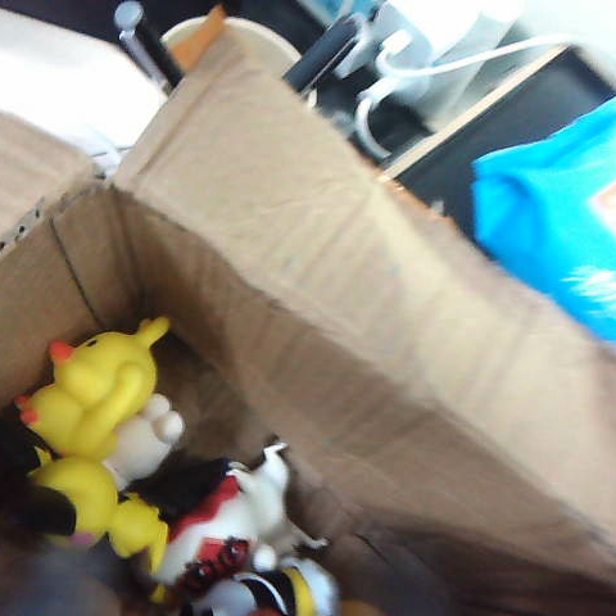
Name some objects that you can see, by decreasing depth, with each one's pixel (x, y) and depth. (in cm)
1. white cable: [366, 139], 38.0 cm
2. white cable: [384, 64], 34.3 cm
3. pen cup: [266, 45], 28.3 cm
4. white toy figure: [146, 438], 23.6 cm
5. white toy figure: [244, 522], 23.3 cm
6. black pen: [137, 36], 21.9 cm
7. yellow toy figure: [100, 384], 21.5 cm
8. white toy figure: [299, 587], 21.5 cm
9. yellow toy figure: [77, 501], 18.7 cm

